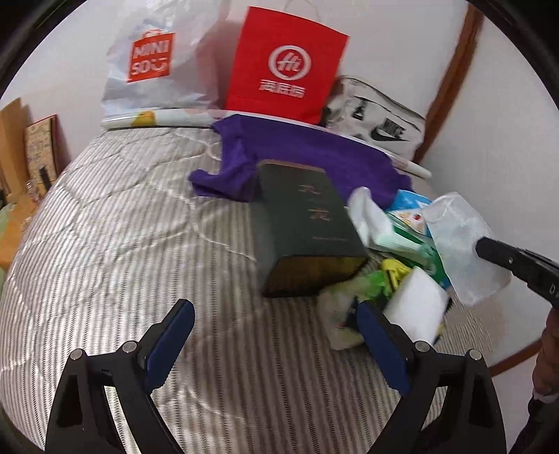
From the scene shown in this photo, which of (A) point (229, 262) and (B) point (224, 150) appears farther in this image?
(B) point (224, 150)

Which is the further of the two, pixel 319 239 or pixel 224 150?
pixel 224 150

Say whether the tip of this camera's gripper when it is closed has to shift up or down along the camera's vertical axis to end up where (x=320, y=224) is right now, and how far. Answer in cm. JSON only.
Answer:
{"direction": "up", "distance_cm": 4.9}

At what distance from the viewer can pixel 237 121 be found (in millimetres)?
320

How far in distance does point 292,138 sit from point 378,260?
0.28 m

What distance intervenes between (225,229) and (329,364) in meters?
0.16

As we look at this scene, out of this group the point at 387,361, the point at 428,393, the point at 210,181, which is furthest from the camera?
the point at 210,181

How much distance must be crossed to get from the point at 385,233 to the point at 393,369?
0.561ft

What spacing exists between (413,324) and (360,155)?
39.9 cm

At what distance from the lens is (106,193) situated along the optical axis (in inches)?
7.90

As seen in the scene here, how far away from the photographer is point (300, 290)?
0.18 m

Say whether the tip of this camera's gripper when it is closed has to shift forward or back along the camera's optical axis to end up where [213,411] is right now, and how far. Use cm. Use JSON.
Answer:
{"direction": "back", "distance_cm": 2.0}

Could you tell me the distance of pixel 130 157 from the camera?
0.25 m

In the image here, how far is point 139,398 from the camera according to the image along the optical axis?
0.134 ft

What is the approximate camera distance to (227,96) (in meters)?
0.38

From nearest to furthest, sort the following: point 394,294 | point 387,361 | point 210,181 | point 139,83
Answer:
1. point 387,361
2. point 394,294
3. point 210,181
4. point 139,83

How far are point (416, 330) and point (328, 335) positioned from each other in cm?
7.4

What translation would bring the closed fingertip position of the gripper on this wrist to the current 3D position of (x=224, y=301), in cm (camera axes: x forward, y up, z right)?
(3.7, -1.3, -4.2)

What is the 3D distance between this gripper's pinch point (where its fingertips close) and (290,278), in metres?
0.03

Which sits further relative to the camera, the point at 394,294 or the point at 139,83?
the point at 139,83

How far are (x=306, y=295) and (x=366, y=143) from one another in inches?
17.15

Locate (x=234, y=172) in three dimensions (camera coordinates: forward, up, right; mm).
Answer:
(222, 77, -45)

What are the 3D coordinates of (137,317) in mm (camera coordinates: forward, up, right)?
(136, -59, -109)

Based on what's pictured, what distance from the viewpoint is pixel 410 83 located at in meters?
0.47

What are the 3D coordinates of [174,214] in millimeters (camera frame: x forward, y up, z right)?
(211, 30, -109)

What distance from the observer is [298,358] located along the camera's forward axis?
0.503ft

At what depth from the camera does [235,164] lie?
0.23m
